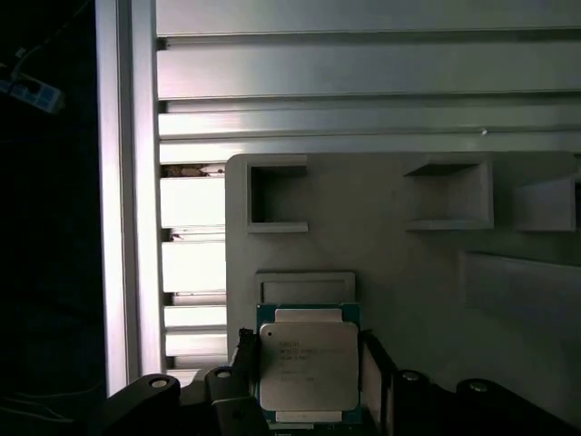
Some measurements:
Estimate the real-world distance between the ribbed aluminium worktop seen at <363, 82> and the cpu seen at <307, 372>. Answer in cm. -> 17.2
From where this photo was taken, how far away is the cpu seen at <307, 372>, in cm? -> 15.1
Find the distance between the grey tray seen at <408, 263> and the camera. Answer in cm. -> 21.7
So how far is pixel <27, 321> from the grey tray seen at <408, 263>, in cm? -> 120.9
